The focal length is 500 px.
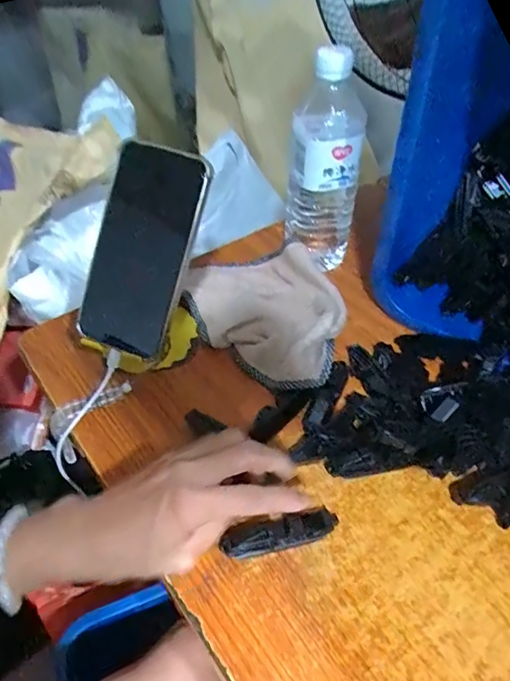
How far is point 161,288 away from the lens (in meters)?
0.432

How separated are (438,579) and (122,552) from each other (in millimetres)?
204

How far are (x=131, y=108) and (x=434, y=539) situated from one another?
1.101m

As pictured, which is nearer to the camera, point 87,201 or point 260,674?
point 260,674

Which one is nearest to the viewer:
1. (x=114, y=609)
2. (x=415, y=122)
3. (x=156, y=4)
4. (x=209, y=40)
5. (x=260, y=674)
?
(x=260, y=674)

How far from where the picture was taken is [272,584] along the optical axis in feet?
1.069

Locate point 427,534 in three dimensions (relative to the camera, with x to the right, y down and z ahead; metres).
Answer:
(0.121, 0.136, 0.350)

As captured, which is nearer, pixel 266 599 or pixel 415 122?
pixel 266 599

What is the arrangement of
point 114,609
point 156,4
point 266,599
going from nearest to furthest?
point 266,599 < point 114,609 < point 156,4

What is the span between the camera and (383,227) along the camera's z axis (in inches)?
17.98

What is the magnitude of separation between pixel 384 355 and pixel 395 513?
149mm

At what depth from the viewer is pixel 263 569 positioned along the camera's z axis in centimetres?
33.3

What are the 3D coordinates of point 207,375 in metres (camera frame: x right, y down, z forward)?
(-0.043, 0.032, 0.451)

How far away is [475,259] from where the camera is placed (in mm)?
506

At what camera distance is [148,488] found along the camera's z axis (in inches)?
11.39

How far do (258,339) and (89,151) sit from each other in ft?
1.342

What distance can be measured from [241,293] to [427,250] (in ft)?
0.661

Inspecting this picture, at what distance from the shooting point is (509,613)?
314mm

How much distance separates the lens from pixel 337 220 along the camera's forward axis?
525mm

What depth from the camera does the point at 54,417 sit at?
41.8 centimetres

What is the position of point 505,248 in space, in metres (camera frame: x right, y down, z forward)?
(0.244, -0.089, 0.494)

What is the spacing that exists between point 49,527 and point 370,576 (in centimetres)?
20.6

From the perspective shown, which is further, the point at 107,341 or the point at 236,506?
the point at 107,341
